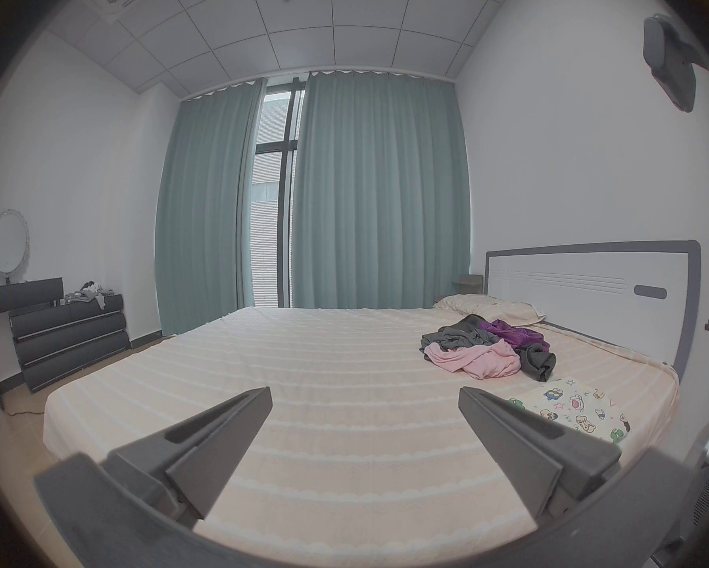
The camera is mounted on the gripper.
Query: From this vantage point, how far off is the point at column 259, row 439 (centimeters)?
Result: roughly 30.6 centimeters
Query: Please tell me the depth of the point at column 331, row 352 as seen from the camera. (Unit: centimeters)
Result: roughly 73.8 centimeters
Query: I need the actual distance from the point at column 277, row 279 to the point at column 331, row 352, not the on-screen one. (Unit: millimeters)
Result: roughly 1358 millimeters
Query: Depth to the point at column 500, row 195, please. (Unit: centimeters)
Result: roughly 130.5 centimeters
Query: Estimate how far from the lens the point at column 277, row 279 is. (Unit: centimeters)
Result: roughly 189.6 centimeters
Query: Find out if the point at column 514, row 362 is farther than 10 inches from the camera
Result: yep
